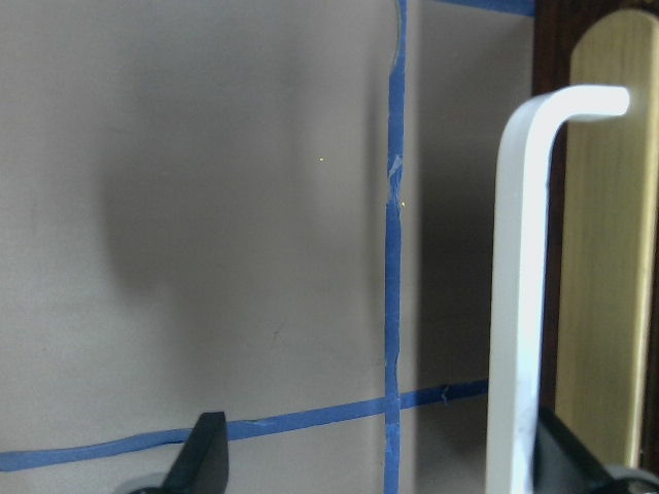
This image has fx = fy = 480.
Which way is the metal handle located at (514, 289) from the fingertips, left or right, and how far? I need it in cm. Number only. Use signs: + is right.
4.0
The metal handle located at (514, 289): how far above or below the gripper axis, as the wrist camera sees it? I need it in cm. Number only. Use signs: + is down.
-4.8
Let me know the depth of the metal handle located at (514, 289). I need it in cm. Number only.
13.7
